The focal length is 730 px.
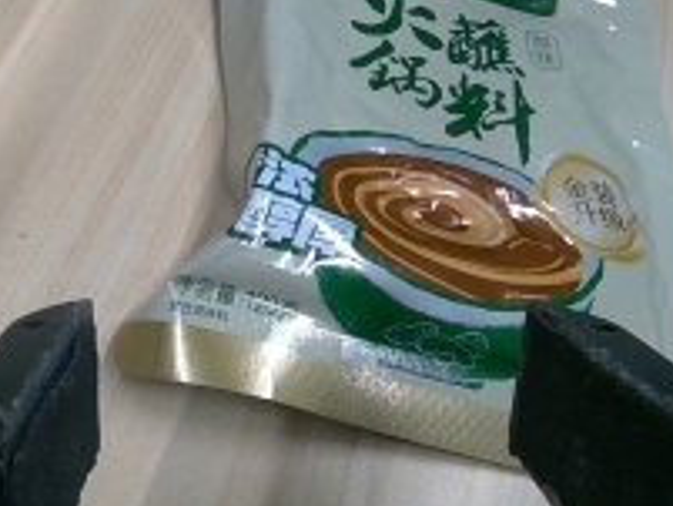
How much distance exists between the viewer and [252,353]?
13.0 centimetres

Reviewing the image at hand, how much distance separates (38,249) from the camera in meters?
0.145

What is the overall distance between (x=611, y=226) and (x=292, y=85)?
7.8cm

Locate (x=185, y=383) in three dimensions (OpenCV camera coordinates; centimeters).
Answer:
(-3.0, 2.5, 13.8)

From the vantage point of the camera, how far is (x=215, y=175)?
0.545 ft

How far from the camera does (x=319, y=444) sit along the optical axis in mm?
139

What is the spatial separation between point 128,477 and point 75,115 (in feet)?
0.279

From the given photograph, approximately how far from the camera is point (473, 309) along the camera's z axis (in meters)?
0.144

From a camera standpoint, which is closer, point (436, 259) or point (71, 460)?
point (71, 460)

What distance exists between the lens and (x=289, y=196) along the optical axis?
0.455ft

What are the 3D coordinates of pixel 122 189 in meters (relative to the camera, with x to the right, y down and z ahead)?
(-0.047, -0.014, 0.158)

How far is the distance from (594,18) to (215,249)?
145 millimetres

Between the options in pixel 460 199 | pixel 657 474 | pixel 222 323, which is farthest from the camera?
pixel 460 199

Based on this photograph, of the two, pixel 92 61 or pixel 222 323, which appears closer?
pixel 222 323

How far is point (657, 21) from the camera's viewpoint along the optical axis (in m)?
0.231

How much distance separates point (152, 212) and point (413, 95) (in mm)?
67

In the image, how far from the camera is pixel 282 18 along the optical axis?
0.173 meters
